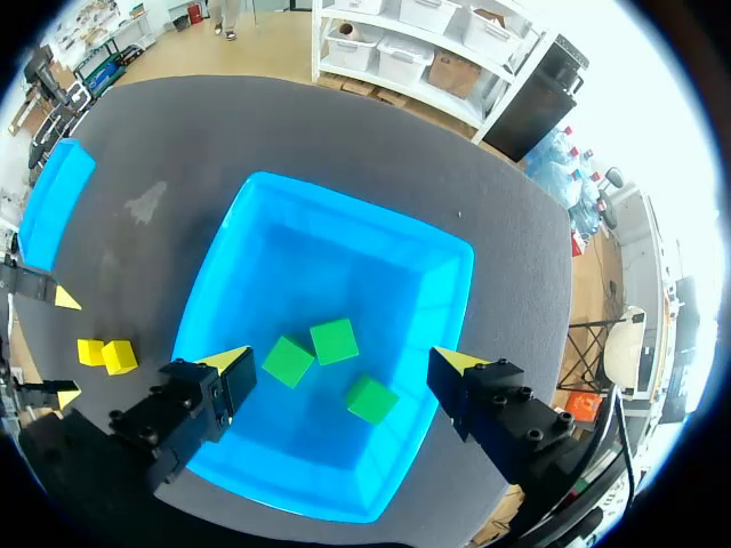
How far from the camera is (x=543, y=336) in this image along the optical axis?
0.723ft

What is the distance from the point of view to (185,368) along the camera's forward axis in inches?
2.39

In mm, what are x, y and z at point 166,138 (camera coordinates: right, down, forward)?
(-270, -187, 237)

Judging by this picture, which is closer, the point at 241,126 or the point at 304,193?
the point at 304,193

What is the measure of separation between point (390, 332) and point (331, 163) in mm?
179

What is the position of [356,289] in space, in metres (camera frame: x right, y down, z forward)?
(0.005, 0.019, 0.205)

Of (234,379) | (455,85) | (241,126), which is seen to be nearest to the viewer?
(234,379)

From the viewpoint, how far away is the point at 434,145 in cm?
26.1

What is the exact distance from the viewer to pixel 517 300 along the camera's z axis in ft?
0.741

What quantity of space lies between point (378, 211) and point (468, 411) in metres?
0.121

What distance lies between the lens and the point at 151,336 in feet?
0.588

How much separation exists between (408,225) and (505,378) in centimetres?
11.0

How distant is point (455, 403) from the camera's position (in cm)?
7.7

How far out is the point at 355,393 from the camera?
16.5cm

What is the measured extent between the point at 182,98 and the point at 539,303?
0.620 metres

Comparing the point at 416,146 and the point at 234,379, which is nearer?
the point at 234,379

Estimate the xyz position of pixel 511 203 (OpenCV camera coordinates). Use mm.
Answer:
(206, -81, 254)

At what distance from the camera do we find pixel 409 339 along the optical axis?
194 millimetres

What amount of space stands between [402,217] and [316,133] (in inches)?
6.96

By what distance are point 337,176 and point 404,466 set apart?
0.263m

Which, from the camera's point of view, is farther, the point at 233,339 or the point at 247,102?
the point at 247,102

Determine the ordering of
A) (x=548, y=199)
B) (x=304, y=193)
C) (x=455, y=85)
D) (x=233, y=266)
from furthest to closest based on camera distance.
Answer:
1. (x=455, y=85)
2. (x=548, y=199)
3. (x=233, y=266)
4. (x=304, y=193)

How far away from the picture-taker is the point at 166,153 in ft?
0.757
